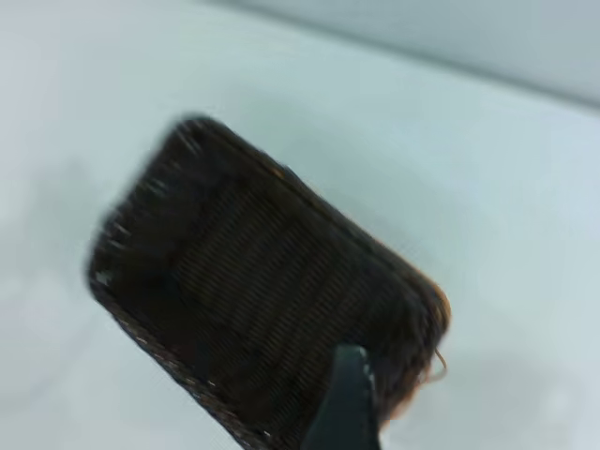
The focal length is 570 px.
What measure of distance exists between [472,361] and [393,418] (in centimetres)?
53.2

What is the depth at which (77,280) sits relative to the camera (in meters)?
0.688

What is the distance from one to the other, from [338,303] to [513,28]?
0.327 meters

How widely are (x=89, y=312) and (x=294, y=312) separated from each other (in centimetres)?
26.4

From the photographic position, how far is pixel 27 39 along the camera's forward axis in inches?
30.59

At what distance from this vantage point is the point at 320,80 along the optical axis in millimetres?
685

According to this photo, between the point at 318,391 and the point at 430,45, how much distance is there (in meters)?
0.404

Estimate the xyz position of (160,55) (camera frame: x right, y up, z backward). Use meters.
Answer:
(-0.171, 0.223, -0.732)

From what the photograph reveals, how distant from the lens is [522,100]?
2.086ft

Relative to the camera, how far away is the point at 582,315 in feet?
1.897

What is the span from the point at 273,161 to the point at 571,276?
32.7cm

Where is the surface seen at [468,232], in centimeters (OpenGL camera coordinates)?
(18.6, -0.3, -61.6)

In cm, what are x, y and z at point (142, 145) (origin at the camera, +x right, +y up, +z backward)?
(-18.8, 10.4, -70.9)

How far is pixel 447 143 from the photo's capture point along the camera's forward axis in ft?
2.101

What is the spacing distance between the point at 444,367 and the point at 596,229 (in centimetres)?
21.2

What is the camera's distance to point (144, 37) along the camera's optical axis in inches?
29.26

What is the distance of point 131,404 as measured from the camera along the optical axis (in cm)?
64.3

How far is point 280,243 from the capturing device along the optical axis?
588mm
